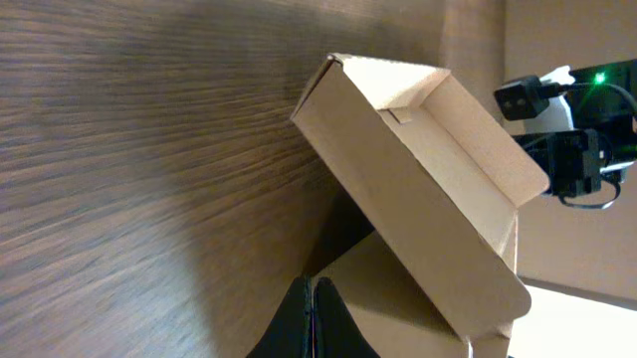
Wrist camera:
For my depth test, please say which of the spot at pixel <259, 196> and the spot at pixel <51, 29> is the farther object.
the spot at pixel <259, 196>

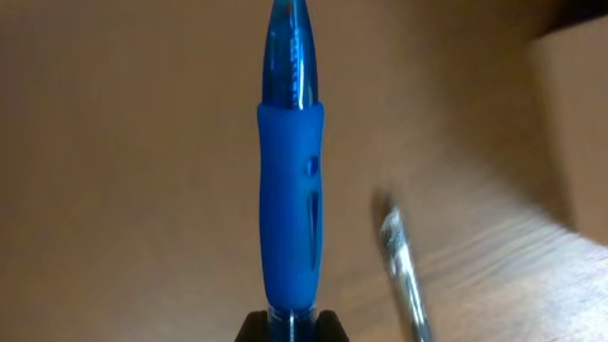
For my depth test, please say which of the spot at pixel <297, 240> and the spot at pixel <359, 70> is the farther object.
the spot at pixel <359, 70>

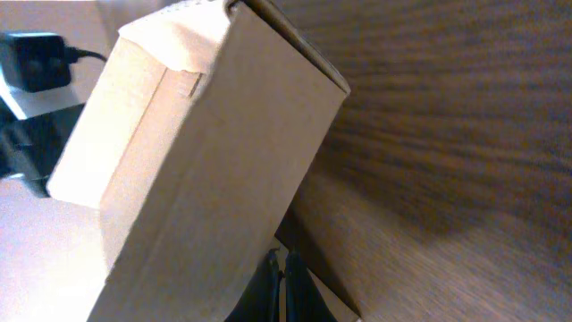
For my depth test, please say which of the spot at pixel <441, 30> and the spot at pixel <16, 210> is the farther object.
the spot at pixel <16, 210>

